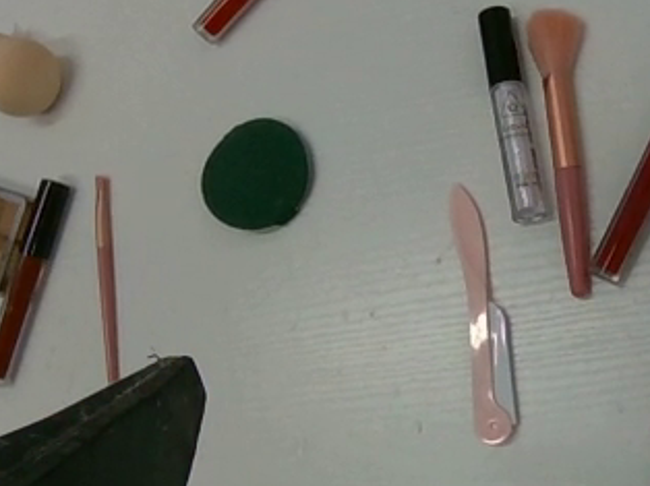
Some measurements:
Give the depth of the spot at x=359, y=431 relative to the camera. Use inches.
about 13.2 in
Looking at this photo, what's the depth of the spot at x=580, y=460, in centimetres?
about 29.3 cm
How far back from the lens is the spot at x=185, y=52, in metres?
about 0.409 m
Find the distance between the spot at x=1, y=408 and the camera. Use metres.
about 0.421 m
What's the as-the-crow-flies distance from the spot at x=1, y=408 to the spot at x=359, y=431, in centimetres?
about 19.2 cm
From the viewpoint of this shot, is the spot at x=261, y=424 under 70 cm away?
yes
